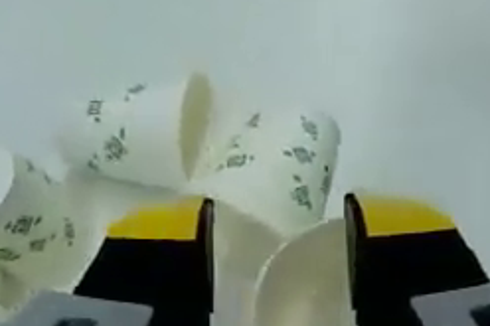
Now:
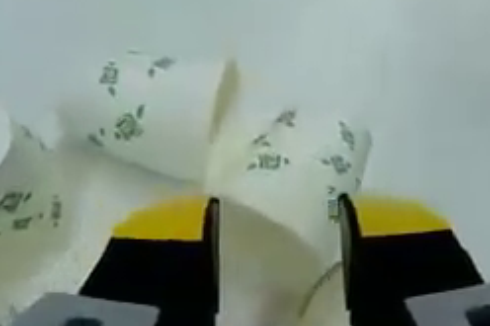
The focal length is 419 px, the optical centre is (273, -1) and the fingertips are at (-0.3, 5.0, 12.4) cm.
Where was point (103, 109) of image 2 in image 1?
[92, 136]
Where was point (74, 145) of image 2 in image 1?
[76, 173]
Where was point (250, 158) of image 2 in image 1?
[219, 160]
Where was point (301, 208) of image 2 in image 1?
[267, 198]
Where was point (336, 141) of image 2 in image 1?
[299, 133]
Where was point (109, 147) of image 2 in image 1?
[103, 169]
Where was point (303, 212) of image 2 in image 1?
[270, 201]
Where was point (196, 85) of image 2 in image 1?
[165, 103]
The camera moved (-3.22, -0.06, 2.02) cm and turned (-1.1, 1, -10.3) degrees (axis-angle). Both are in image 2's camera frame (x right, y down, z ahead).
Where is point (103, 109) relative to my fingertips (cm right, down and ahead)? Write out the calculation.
In image 1: (92, 136)
Lens distortion: too large to triangulate
Depth ≈ 18.1 cm
Right of the camera ≈ -8.0 cm
Down from the camera ≈ 5.2 cm
From the fingertips = (right, down, depth) - fingertips = (-8.0, 5.2, 18.1) - (-0.3, 5.0, 12.4) = (-7.7, 0.2, 5.7) cm
If I closed now, would that point be between the fingertips? no
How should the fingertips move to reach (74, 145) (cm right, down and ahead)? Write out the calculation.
In image 1: (76, 173)
Lens distortion: too large to triangulate
Depth ≈ 21.7 cm
Right of the camera ≈ -11.8 cm
Down from the camera ≈ 8.6 cm
From the fingertips = (right, down, depth) - fingertips = (-11.8, 8.6, 21.7) - (-0.3, 5.0, 12.4) = (-11.5, 3.6, 9.3) cm
If I closed now, would that point be between the fingertips? no
